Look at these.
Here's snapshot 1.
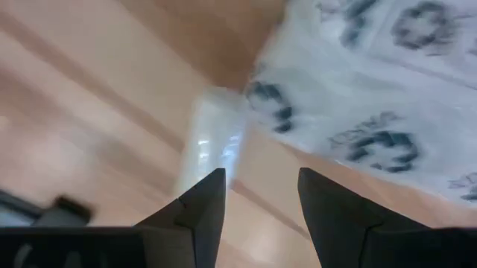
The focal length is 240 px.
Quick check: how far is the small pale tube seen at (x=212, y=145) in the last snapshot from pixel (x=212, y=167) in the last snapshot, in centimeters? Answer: Roughly 1.5 cm.
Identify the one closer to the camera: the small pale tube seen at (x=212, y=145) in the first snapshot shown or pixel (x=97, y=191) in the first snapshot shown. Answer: The small pale tube seen at (x=212, y=145) in the first snapshot shown.
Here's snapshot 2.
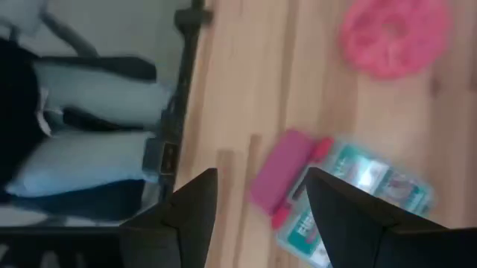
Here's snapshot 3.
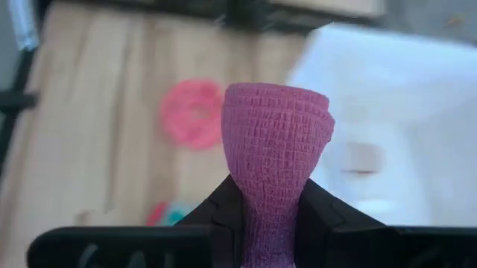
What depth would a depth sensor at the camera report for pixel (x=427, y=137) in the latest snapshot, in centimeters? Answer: Roughly 49.6 cm.
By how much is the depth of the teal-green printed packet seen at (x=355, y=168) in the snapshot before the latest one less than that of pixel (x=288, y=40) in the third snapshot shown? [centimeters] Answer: 28.8 cm.
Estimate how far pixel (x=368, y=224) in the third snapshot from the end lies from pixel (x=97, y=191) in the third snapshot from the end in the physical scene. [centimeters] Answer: Roughly 15.7 cm.
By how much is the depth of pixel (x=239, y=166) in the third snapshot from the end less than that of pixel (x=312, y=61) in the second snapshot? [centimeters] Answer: 18.8 cm.
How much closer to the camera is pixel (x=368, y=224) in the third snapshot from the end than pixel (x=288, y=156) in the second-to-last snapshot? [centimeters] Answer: 22.8 cm.
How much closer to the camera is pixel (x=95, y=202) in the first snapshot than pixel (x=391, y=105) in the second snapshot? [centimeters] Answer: 15.3 cm.
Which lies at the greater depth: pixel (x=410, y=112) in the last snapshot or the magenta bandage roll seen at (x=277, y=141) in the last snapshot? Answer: Pixel (x=410, y=112) in the last snapshot.
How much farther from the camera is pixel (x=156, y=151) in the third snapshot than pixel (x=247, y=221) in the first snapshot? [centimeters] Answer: 21.7 cm.
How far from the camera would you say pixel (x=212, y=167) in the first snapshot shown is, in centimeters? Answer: Roughly 14.3 cm.
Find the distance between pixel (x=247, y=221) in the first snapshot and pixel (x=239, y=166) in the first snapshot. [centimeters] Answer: Roughly 5.2 cm.
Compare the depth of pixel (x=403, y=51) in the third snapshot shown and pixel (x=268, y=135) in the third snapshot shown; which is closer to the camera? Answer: Pixel (x=268, y=135) in the third snapshot shown.
